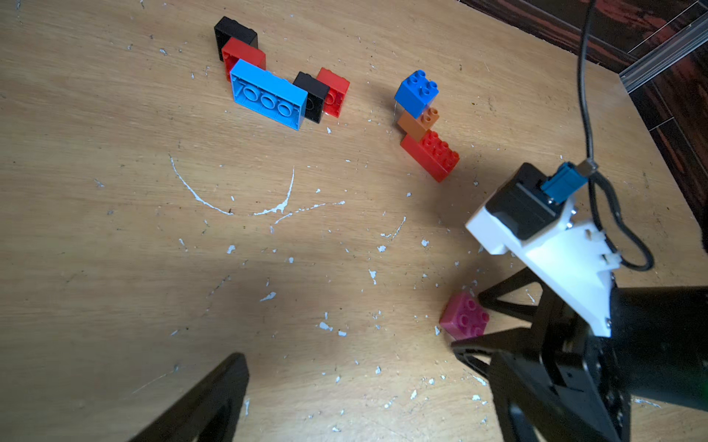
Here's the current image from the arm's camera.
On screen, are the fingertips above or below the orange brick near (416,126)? The fingertips appear below the orange brick near (416,126) in the photo.
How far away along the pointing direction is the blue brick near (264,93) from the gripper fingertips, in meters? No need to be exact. Roughly 0.19 meters.
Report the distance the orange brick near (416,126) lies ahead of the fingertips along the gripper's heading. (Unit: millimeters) I'd say 217 millimeters.
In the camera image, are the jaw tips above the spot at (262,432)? Yes.
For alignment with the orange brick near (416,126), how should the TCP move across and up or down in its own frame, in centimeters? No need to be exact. Go 6 centimeters to the right and 6 centimeters up.
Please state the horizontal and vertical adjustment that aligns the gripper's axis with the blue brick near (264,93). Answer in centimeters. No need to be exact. The alignment correction needed for the blue brick near (264,93) in gripper coordinates is 9 centimeters to the left and 9 centimeters up.
